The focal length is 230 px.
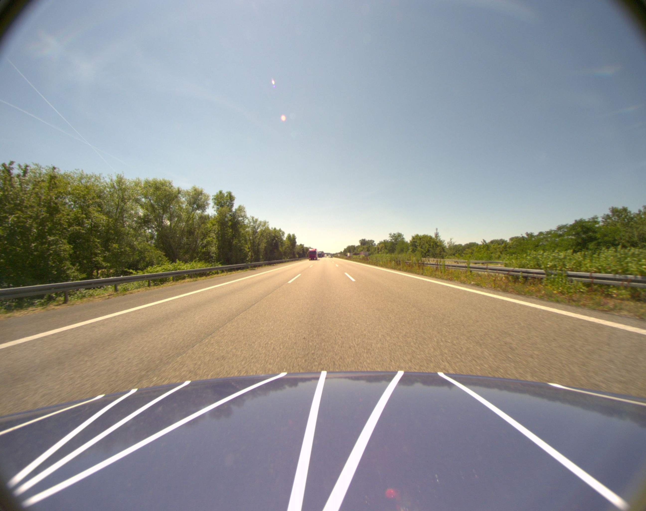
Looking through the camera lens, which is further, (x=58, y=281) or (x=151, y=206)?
(x=151, y=206)

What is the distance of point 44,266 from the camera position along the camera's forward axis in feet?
34.7

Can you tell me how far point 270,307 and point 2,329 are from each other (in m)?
6.61

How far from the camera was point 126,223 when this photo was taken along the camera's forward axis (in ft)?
64.7

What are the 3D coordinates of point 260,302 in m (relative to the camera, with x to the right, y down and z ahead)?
(-2.31, 1.62, 8.22)

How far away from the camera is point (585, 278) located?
6998 millimetres

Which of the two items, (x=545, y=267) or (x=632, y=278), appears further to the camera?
(x=545, y=267)

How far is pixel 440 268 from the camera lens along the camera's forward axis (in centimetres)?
1429

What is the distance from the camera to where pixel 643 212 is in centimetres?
2410

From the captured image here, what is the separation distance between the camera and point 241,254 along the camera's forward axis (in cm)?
3185

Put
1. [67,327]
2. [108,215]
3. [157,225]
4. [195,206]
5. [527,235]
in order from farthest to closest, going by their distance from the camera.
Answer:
[527,235] → [195,206] → [157,225] → [108,215] → [67,327]

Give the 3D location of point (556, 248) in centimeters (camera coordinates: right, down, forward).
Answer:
(3114, -123, 3038)

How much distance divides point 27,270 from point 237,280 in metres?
9.43

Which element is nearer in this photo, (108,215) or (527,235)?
(108,215)

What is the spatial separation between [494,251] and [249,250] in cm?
4801

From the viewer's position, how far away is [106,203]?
18.9m

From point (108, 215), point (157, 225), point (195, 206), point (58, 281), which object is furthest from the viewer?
point (195, 206)

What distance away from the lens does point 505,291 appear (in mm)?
8919

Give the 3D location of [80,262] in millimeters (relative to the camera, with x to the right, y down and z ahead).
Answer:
(-15339, 286, 14268)

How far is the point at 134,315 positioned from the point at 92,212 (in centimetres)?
1300

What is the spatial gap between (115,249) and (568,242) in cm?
4693

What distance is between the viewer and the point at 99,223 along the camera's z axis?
51.3 feet

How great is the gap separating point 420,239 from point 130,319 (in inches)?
3217
